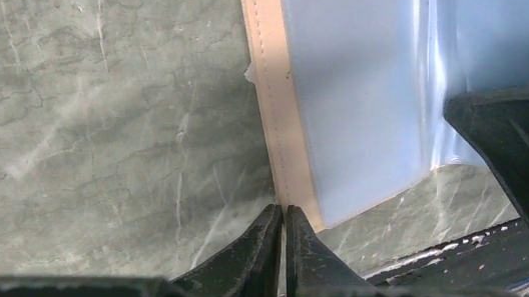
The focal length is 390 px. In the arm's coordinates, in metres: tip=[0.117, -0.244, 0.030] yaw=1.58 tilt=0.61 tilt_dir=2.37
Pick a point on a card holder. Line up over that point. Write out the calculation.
Card holder: pixel (408, 30)
Where the gripper would land: (281, 192)
Offset right in the image: about 0.054 m
Offset up in the image: about 0.063 m
Image right, in the arm's axes = (cos(yaw), sin(yaw)) = (cos(1.58), sin(1.58)) = (-0.009, 1.000)
Image up, in the arm's axes = (-sin(yaw), cos(yaw)) = (-1.000, -0.009)
Move = offset right * image right + offset up * image up = 0.054 * (-0.009, 1.000) + 0.063 * (-1.000, -0.009) = (-0.063, 0.053) m
New position = tip + move = (0.117, -0.244) + (-0.063, 0.053) = (0.054, -0.191) m
Distance to move = sqrt((-0.063)^2 + 0.053^2) = 0.082 m
Lined up before moving (within 0.02 m)? 0.082 >= 0.02, so no
